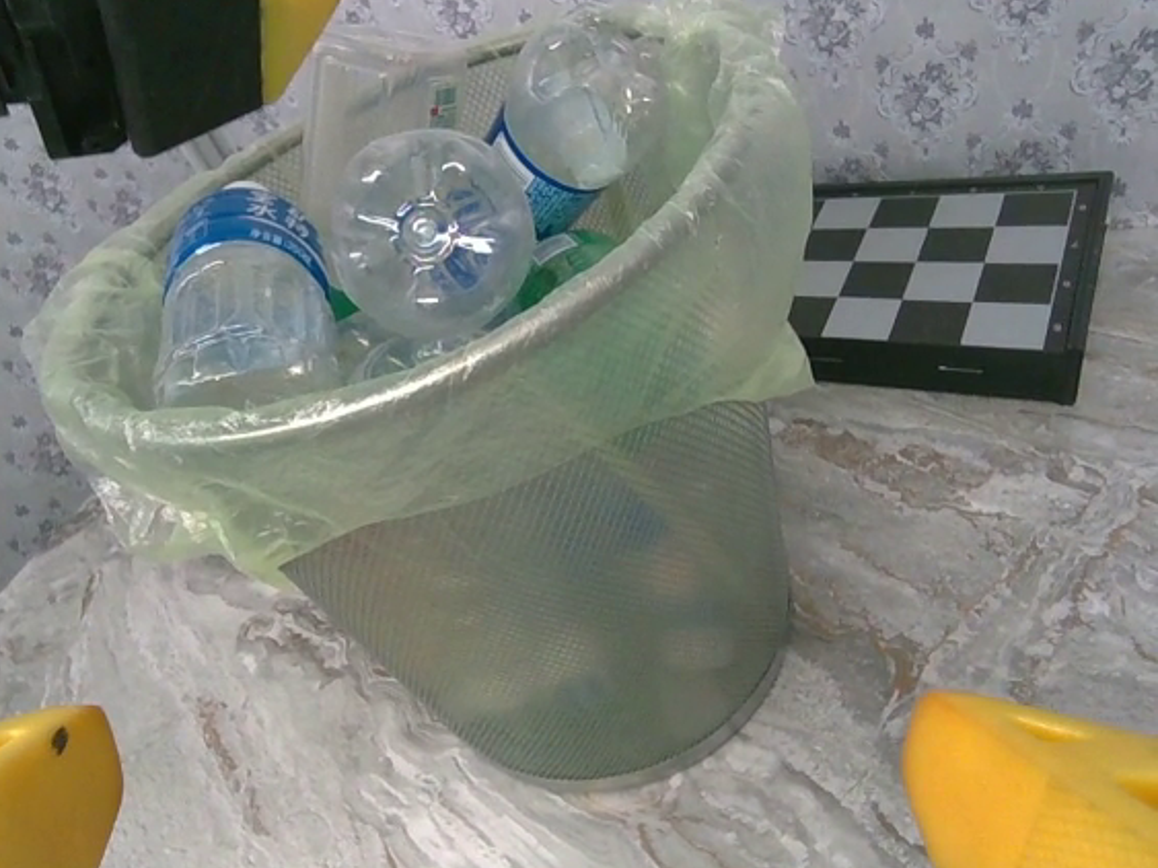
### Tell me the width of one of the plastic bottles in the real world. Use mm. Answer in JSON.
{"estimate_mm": 62}

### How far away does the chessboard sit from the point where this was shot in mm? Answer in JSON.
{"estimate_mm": 509}

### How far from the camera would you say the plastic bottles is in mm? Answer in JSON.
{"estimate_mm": 235}

